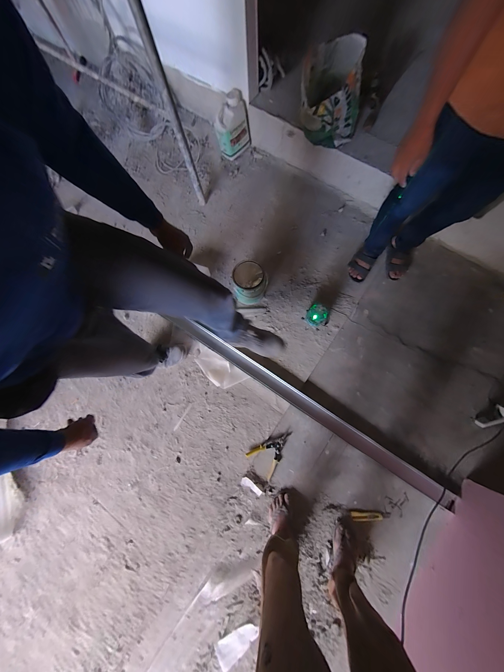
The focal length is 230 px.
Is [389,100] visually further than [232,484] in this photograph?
Yes

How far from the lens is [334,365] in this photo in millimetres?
1216

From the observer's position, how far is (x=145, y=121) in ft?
5.124

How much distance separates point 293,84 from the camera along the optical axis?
4.033 feet

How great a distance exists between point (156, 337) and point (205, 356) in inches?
12.29

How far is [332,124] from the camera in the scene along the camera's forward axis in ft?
3.609

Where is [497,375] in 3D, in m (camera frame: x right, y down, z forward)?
(1.314, 0.214, 1.235)

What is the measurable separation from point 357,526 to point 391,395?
24.21 inches

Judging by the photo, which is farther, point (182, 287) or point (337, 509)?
point (337, 509)

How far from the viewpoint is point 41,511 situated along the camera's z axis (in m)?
1.122

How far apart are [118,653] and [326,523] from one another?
1.026 meters

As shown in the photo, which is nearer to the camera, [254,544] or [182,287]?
[182,287]

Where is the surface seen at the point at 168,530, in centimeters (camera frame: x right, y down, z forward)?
(-38.4, 89.3, 106.2)

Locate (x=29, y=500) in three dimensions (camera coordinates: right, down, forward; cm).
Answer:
(-109.5, 81.3, 113.8)

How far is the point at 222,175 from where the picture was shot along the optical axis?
4.772 ft

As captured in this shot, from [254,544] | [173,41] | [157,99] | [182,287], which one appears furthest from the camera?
[157,99]

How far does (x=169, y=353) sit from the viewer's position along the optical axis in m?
1.160

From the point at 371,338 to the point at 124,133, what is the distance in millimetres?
1968

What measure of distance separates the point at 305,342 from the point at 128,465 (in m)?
1.084

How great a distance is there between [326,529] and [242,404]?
2.147ft

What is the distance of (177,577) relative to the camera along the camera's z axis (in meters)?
1.025

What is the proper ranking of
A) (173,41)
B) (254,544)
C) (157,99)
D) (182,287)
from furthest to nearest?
(157,99)
(173,41)
(254,544)
(182,287)

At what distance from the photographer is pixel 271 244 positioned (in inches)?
53.65
